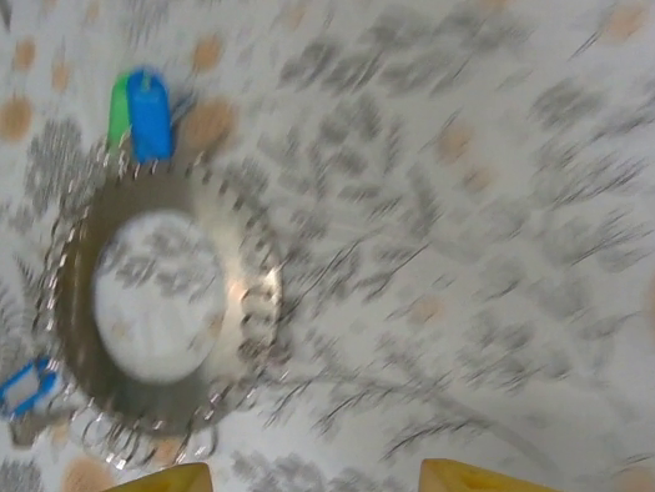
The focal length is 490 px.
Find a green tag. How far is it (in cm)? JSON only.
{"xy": [120, 106], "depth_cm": 26.0}
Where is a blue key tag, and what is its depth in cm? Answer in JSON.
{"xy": [25, 392], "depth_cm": 27.8}
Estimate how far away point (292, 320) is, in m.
0.22
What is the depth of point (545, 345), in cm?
17.7
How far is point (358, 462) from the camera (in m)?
0.20
